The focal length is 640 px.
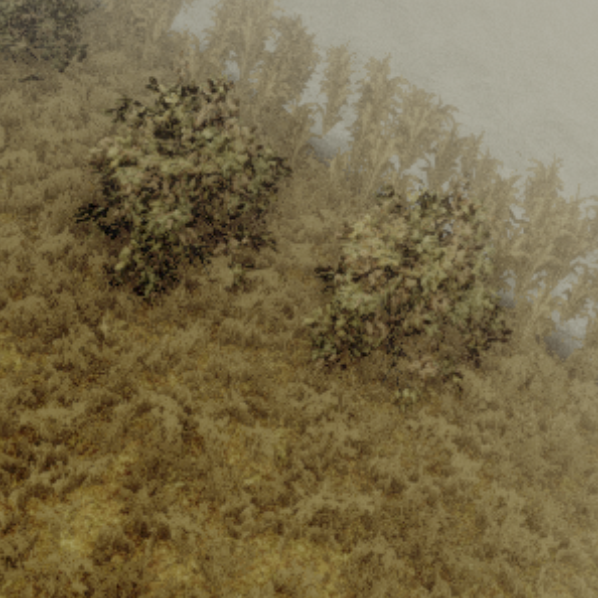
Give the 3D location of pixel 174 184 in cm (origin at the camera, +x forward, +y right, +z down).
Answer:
(968, -178, -173)

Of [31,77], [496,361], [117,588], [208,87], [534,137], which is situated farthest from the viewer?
[534,137]

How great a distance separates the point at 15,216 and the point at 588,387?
9.69 metres

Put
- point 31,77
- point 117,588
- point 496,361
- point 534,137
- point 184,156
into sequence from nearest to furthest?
1. point 117,588
2. point 184,156
3. point 496,361
4. point 31,77
5. point 534,137

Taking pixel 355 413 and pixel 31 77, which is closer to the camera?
pixel 355 413

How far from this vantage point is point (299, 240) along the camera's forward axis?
11888 mm

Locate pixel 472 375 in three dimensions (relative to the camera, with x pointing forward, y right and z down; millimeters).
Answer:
(9349, 2519, 1065)

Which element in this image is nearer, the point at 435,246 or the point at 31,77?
the point at 435,246

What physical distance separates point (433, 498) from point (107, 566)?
12.5 feet

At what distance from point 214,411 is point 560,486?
190 inches

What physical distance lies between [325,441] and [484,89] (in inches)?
605

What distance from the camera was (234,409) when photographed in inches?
352

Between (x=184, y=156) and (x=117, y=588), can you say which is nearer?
(x=117, y=588)

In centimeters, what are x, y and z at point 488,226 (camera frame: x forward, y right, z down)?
(1217, 371, -141)

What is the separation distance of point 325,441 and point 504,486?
8.09ft

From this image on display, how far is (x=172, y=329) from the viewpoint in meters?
9.89

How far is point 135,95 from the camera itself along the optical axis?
1407 centimetres

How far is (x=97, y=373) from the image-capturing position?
30.0ft

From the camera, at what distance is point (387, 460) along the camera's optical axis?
8494 millimetres

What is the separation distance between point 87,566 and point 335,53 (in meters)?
12.8

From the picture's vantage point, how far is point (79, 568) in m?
7.46

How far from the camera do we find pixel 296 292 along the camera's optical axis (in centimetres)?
1056

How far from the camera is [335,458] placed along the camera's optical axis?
8568mm
